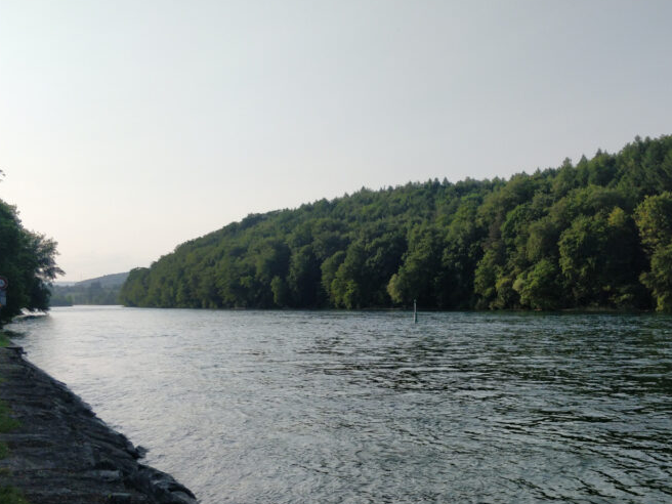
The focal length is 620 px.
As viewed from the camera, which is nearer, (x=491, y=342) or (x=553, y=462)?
(x=553, y=462)

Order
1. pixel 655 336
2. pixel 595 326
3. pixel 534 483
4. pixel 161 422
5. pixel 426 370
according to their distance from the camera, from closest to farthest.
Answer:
pixel 534 483, pixel 161 422, pixel 426 370, pixel 655 336, pixel 595 326

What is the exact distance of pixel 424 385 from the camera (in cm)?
2642

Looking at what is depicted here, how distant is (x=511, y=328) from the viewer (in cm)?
6000

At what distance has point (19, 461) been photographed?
11.6 metres

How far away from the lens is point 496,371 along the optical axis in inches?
1180

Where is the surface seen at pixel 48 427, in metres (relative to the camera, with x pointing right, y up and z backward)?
(-7.00, -4.32, -15.22)

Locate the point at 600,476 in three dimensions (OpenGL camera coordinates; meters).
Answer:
(5.74, -4.87, -12.92)

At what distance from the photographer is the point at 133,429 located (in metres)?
20.8

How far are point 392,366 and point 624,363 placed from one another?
1192 centimetres

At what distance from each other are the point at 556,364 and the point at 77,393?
23.6 m

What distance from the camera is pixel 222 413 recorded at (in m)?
22.2

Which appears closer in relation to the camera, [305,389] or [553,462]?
[553,462]

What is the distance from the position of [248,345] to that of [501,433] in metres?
35.6

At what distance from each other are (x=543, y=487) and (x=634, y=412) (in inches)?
332

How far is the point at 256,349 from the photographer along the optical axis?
46.5 meters

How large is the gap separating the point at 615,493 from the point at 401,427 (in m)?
7.57

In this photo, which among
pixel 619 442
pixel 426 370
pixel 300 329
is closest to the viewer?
pixel 619 442

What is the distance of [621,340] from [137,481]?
39086mm

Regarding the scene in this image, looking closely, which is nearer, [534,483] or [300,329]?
[534,483]

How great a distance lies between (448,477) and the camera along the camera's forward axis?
1342 centimetres

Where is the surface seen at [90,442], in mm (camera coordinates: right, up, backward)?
(-5816, -4540, -14735)

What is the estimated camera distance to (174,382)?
101 ft
